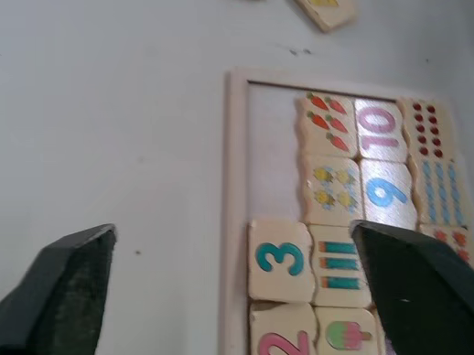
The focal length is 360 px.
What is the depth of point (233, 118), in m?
0.18
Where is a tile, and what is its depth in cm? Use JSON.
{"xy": [279, 243], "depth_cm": 15.9}
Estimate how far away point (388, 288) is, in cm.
8.4
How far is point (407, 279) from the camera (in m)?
0.08
